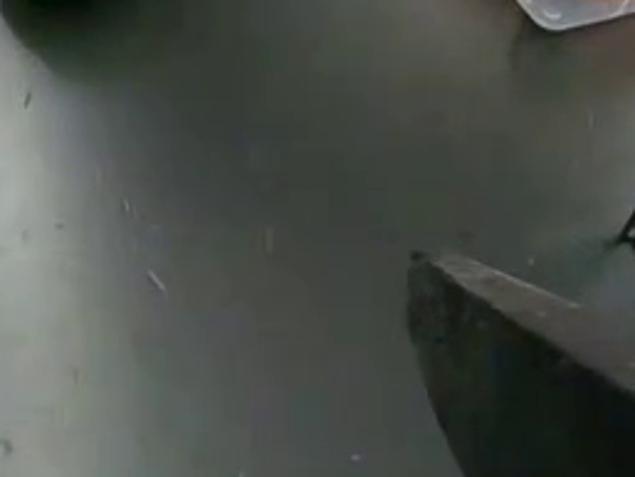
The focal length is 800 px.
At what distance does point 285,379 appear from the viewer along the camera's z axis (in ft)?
0.921

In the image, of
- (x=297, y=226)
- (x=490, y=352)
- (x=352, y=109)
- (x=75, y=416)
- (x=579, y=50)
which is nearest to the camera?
(x=490, y=352)

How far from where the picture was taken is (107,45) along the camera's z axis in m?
0.350

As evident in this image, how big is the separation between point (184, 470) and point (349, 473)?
0.051m

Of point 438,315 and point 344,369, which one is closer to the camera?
point 438,315

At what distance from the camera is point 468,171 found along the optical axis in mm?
340

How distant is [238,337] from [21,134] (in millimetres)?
123

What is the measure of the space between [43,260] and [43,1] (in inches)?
5.58

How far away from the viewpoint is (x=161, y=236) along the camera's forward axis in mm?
302

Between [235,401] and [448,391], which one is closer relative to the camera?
[448,391]

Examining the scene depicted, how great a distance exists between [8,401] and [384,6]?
244mm

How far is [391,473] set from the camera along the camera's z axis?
0.271 metres

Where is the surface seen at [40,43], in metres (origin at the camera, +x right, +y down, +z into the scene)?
(-0.122, -0.087, 0.344)

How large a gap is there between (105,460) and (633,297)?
193 mm

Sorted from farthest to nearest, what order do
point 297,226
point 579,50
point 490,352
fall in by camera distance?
1. point 579,50
2. point 297,226
3. point 490,352

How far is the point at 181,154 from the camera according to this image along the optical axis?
323mm

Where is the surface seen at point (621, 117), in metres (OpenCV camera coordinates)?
(0.122, -0.051, 0.368)

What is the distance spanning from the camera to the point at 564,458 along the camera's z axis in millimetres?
86

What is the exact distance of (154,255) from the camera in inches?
11.68

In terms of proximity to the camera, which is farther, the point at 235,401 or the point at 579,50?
the point at 579,50

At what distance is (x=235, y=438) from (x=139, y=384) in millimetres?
36

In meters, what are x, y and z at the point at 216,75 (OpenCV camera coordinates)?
(-0.044, -0.070, 0.348)

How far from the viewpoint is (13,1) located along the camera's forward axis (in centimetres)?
35.6
